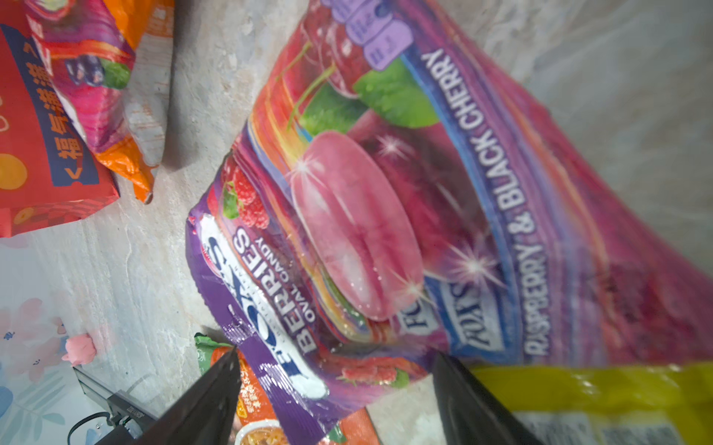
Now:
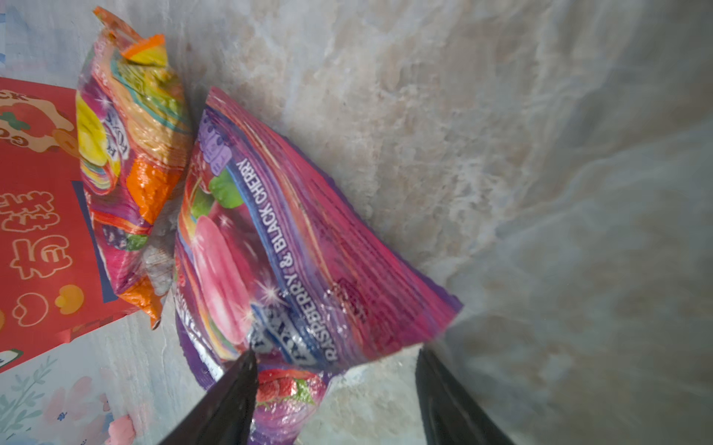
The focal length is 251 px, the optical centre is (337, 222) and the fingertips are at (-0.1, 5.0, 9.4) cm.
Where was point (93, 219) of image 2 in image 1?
[50, 59]
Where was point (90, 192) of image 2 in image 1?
[38, 20]
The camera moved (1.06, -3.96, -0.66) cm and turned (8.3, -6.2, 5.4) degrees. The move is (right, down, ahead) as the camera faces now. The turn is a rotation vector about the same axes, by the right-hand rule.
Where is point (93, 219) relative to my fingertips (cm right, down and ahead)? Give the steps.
Match in image 1: (50, 59)
Lens distortion: small
With the camera's turn undone = (50, 59) rotated by (-8.3, 6.2, -5.4) degrees = (112, 141)
Parallax in y = 141 - 219 = -78 px
Pixels from centre = 141 - 222 = -81 px
Depth = (focal length * move down - pixels from centre * move ahead) / parallax = (251 * (-3.96) - (-81) * (-0.66)) / (-78) = (-993.96 - 53.46) / (-78) = -1047.42 / (-78) = 13.4 cm
Right of the camera = (x - centre x) * depth / focal length = (93 - 337) * 13.4 / 251 = -13.0 cm
Down from the camera = (y - centre y) * depth / focal length = (219 - 222) * 13.4 / 251 = -0.2 cm
From the fingertips = (right, down, depth) - fingertips = (-13.0, -0.2, 13.4) - (-0.1, 5.0, 9.4) = (-12.9, -5.2, 4.0) cm
Is that point where the fingertips would close? no
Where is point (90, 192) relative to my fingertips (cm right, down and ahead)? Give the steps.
Match in image 1: (38, 20)
Lens distortion: small
With the camera's turn undone = (38, 20) rotated by (-8.3, 6.2, -5.4) degrees = (104, 113)
Parallax in y = 113 - 192 = -79 px
Pixels from centre = 113 - 222 = -109 px
Depth = (focal length * move down - pixels from centre * move ahead) / parallax = (251 * (-3.96) - (-109) * (-0.66)) / (-79) = (-993.96 - 71.94) / (-79) = -1065.9 / (-79) = 13.5 cm
Right of the camera = (x - centre x) * depth / focal length = (90 - 337) * 13.5 / 251 = -13.3 cm
Down from the camera = (y - centre y) * depth / focal length = (192 - 222) * 13.5 / 251 = -1.6 cm
From the fingertips = (right, down, depth) - fingertips = (-13.3, -1.6, 13.5) - (-0.1, 5.0, 9.4) = (-13.2, -6.6, 4.1) cm
Is that point where the fingertips would close? no
